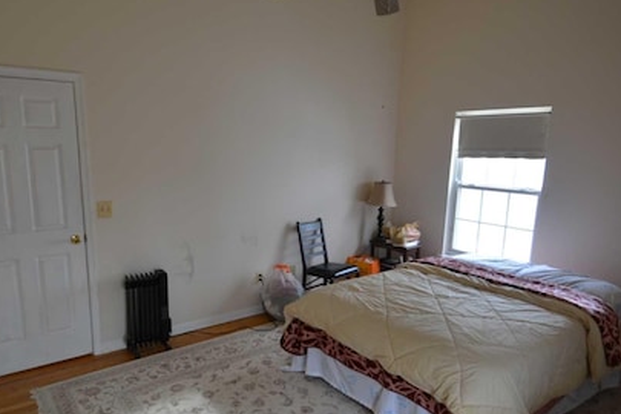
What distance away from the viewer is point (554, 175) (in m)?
3.57

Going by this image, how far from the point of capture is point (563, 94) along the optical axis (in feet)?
11.4

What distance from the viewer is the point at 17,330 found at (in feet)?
8.85

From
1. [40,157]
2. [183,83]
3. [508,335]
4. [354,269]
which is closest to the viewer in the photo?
[508,335]

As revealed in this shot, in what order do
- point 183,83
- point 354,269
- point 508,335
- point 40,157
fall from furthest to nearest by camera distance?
1. point 354,269
2. point 183,83
3. point 40,157
4. point 508,335

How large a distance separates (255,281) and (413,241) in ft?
5.85

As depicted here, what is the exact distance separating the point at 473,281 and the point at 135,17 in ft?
10.1

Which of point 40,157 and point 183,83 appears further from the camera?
point 183,83

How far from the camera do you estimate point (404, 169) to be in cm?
473

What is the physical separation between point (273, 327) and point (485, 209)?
7.76ft

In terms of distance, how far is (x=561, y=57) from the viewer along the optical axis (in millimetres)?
3459

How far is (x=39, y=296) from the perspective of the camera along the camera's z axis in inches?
108

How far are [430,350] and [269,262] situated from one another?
6.96 feet

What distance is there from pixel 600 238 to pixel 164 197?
3484mm

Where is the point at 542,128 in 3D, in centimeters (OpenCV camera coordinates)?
(199, -68, 365)

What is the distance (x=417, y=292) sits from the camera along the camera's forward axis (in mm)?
2758

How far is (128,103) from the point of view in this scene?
9.60 feet

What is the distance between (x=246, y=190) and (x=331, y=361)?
1697mm

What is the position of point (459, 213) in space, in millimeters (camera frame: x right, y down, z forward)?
(1535, 72, 4345)

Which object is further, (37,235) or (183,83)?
(183,83)

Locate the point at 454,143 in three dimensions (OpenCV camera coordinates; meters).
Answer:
(1.46, -0.65, 4.25)

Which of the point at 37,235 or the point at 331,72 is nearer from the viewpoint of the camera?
the point at 37,235

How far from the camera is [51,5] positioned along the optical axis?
256 cm
